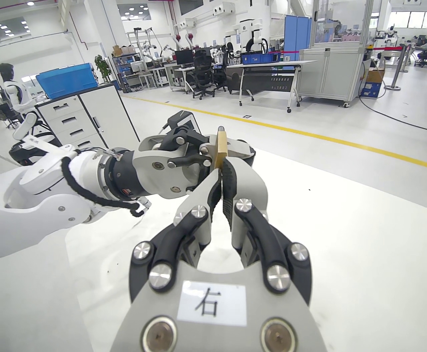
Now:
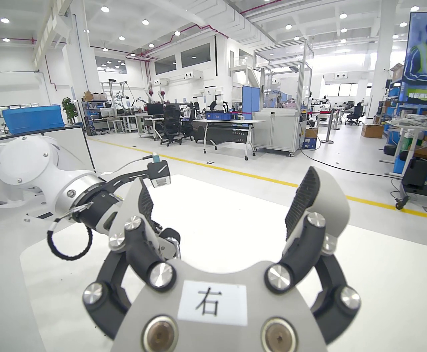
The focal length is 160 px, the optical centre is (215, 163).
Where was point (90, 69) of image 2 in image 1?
[115, 20]
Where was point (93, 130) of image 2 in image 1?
[128, 87]
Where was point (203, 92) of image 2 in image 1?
[237, 29]
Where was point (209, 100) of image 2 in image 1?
[245, 39]
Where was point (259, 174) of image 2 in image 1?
[305, 130]
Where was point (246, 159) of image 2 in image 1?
[289, 111]
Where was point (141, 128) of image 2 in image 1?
[172, 81]
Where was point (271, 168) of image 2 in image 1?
[319, 122]
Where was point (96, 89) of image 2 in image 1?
[123, 41]
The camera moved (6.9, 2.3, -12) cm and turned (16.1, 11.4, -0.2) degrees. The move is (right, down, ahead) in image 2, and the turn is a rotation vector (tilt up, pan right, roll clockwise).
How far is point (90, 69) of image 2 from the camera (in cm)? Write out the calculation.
Same point in image 1: (115, 20)
Lens distortion: too large to triangulate
Depth by eye ≈ 479.3 cm
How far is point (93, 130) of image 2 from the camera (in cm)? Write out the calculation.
Same point in image 1: (128, 87)
Lens distortion: too large to triangulate
Depth by eye ≈ 560.8 cm
